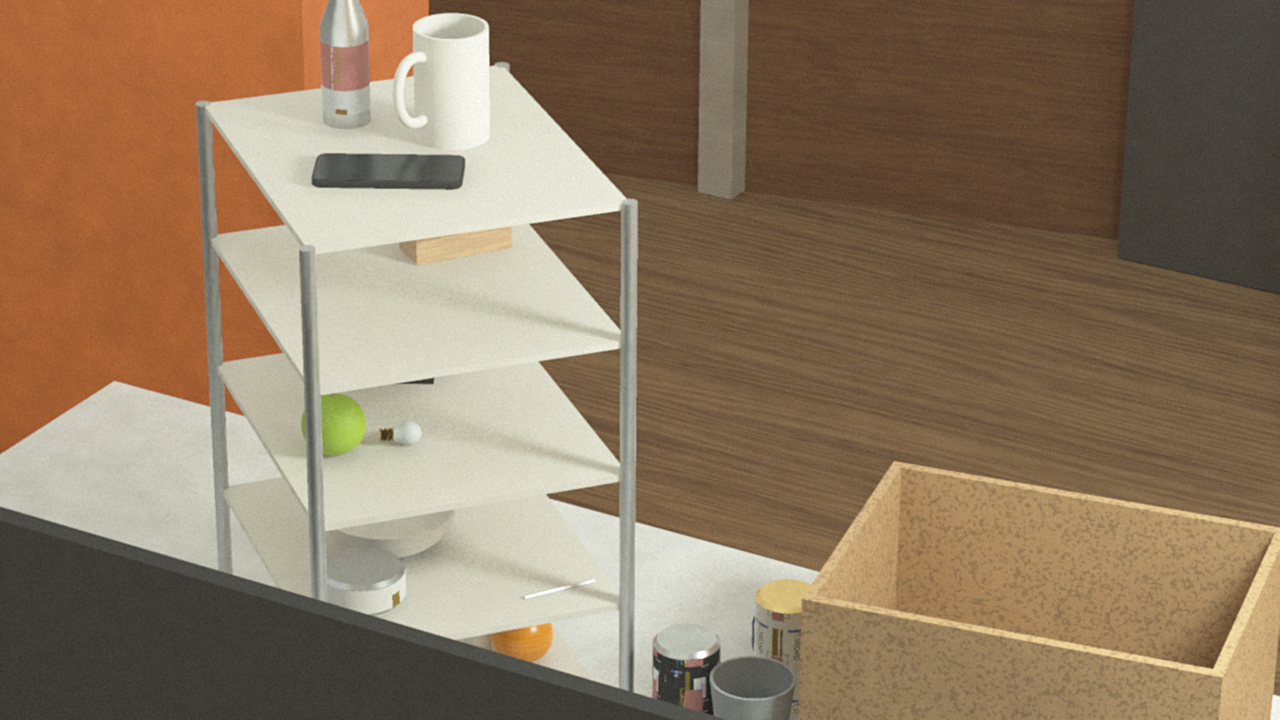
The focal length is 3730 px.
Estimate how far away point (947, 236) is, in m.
6.72
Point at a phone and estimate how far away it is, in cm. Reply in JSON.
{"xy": [388, 171], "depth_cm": 349.2}
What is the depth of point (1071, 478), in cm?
587.9
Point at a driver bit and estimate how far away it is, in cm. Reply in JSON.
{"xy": [559, 589], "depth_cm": 365.5}
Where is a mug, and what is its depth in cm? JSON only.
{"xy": [447, 82], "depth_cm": 353.1}
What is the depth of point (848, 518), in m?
5.75
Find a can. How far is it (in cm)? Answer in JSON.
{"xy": [365, 579], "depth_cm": 360.4}
